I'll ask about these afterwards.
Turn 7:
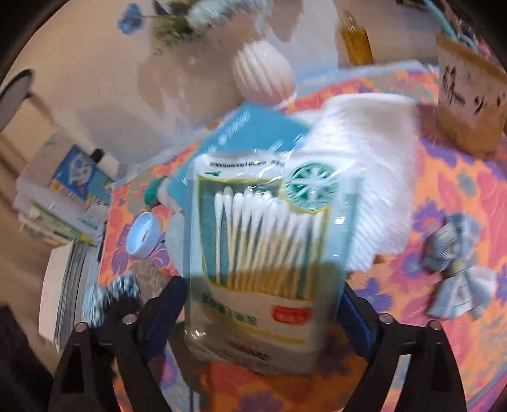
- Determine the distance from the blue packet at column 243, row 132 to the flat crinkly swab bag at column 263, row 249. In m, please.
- 0.085 m.
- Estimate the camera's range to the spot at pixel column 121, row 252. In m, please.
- 0.282 m.
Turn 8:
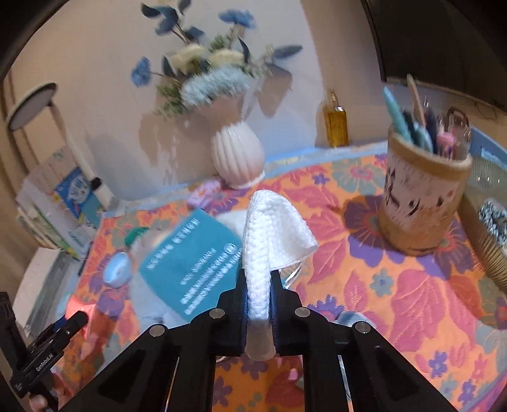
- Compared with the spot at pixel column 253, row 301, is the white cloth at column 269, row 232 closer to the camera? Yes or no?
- No.
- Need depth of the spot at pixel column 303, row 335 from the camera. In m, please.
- 0.065 m.
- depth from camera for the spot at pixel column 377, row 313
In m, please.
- 0.144 m.
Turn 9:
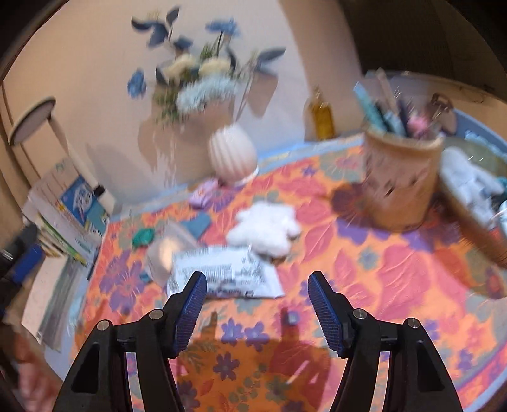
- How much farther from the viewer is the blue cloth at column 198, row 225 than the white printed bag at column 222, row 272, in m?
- 0.132 m.
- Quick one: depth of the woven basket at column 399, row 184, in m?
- 0.154 m.
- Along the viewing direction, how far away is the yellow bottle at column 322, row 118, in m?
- 0.375 m.
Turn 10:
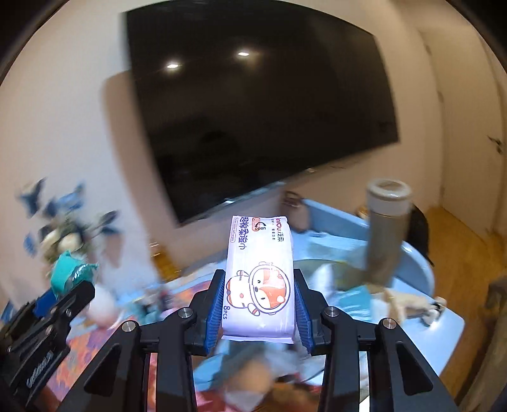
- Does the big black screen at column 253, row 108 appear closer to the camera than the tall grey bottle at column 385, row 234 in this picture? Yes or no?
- No.
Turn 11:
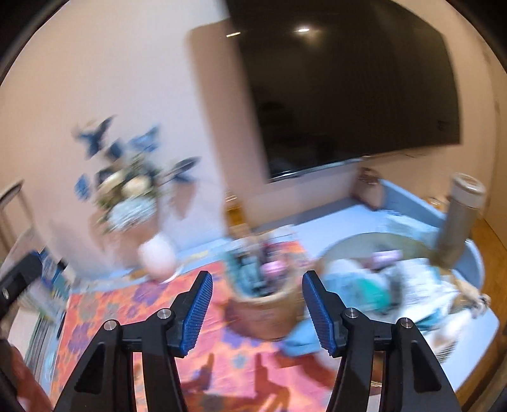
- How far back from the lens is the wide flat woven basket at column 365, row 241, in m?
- 0.327 m.
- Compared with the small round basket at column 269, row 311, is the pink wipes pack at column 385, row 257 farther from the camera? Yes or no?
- Yes.
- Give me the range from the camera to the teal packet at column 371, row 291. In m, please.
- 0.219 m.
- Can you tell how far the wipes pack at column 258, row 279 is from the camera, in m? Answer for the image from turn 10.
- 0.104 m.
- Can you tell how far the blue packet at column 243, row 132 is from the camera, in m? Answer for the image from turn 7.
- 0.124 m.
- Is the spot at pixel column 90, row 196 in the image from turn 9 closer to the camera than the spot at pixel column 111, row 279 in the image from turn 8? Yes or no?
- No.
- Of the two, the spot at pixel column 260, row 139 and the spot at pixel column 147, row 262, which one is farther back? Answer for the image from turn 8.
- The spot at pixel column 260, row 139.
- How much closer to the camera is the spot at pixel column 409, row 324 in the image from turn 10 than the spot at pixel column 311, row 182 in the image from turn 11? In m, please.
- 0.304 m.
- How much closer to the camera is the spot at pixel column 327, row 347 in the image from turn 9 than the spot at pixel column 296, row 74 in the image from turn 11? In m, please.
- 0.140 m.
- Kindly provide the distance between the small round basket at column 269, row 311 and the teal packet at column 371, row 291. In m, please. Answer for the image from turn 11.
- 0.140 m.
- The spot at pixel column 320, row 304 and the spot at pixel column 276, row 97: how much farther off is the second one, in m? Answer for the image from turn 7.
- 0.165 m.
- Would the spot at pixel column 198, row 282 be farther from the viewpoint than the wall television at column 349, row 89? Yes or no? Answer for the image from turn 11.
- No.
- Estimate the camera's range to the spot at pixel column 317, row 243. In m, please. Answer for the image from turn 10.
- 0.390 m.
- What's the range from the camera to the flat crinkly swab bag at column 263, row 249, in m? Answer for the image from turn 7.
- 0.083 m.
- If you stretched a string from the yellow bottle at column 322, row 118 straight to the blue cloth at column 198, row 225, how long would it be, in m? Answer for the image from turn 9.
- 0.352 m.
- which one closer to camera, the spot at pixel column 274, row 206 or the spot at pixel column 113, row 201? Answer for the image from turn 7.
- The spot at pixel column 274, row 206.
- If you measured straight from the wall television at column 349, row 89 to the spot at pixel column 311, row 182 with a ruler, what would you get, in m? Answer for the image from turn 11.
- 0.279 m.
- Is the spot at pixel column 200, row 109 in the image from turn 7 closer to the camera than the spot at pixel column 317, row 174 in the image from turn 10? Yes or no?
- Yes.
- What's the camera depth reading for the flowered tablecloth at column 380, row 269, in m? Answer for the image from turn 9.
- 0.177 m.
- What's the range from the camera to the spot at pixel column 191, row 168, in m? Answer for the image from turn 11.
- 0.433 m.
